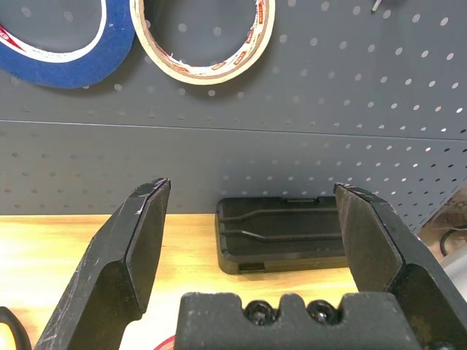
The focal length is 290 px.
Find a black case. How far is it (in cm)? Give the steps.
Position in the image: (284, 232)
Opposite edges: (278, 198), (282, 271)
Size in the image = √((282 − 278)² + (271 − 198)²) = 73 px
Real size ≈ 8.1 cm
Depth = focal length × real size ÷ size in the image = 290 × 8.1 ÷ 73 = 32.2 cm
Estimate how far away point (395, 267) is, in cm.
7.9
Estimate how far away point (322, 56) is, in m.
0.226
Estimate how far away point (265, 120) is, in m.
0.262
